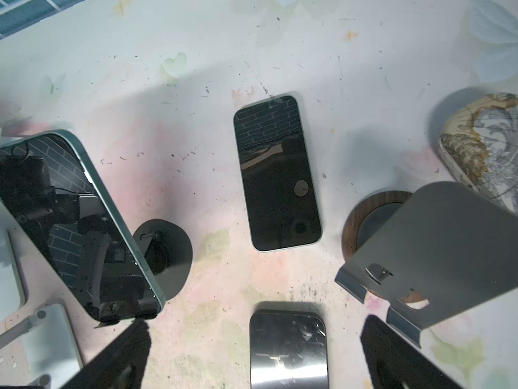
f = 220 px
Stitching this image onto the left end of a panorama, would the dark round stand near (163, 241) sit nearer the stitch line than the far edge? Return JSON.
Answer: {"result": "no"}
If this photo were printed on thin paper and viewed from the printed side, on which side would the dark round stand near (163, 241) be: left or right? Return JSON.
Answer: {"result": "left"}
